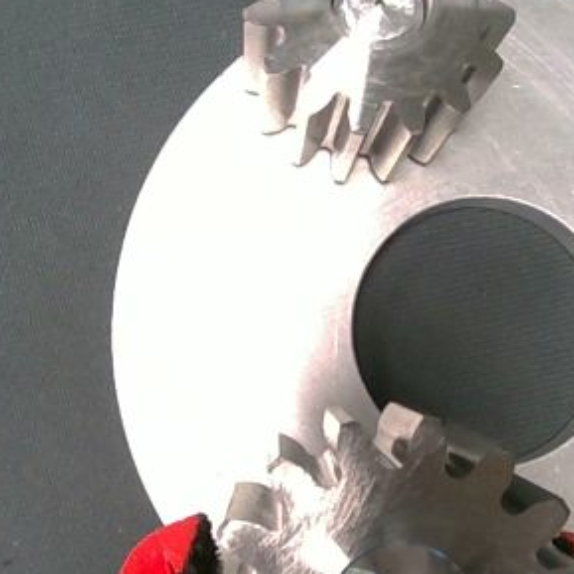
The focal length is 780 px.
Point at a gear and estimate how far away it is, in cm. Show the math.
Location: (372, 20)
Opposite edges: (245, 30), (507, 30)
Apparent span = 507 - 245 = 262 px
Real span ≈ 4.0 cm
Distance from the camera = focal length · real span / apparent span = 780 · 4.0 / 262 = 11.9 cm
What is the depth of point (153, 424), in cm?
13.3
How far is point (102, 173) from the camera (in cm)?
14.0
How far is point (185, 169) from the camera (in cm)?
13.6
